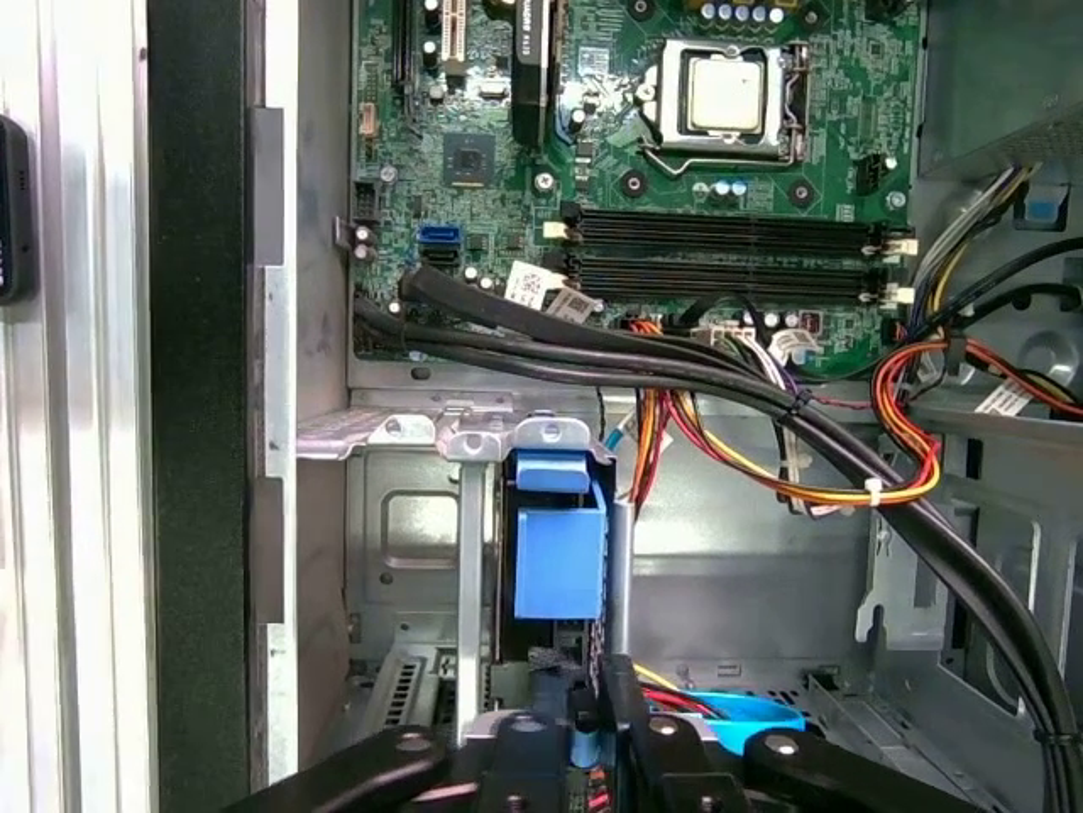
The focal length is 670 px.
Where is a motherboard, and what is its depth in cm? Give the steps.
Position in the image: (667, 153)
Edges: (355, 177), (908, 188)
Apparent size = sqrt((908 - 355)**2 + (188 - 177)**2) = 553 px
Actual size ~ 24.3 cm
Depth = focal length * actual size / apparent size = 670 * 24.3 / 553 = 29.4 cm
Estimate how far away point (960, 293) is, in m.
0.286
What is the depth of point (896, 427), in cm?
25.9
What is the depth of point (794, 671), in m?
0.326
